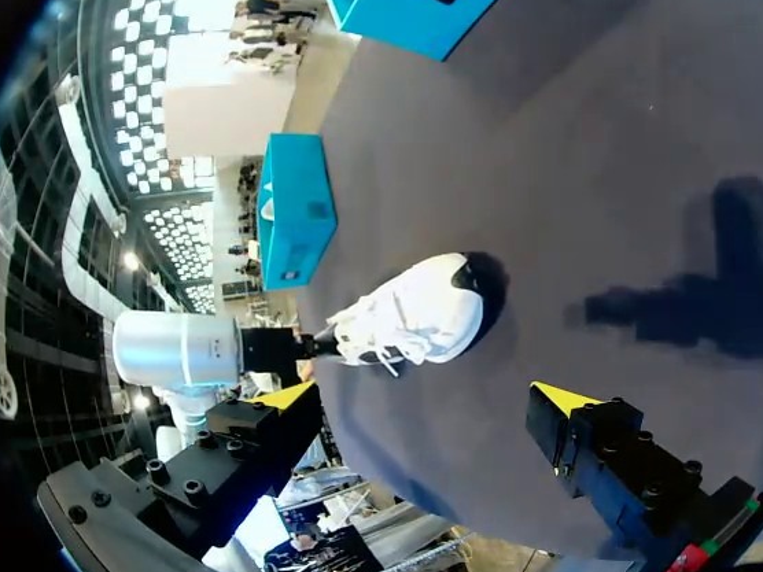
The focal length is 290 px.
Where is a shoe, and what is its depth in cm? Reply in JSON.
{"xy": [423, 316], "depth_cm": 27.1}
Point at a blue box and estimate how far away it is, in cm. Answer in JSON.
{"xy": [294, 240], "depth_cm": 59.9}
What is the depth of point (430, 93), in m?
0.320
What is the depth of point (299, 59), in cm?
384.6
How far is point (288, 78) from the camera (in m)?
3.882
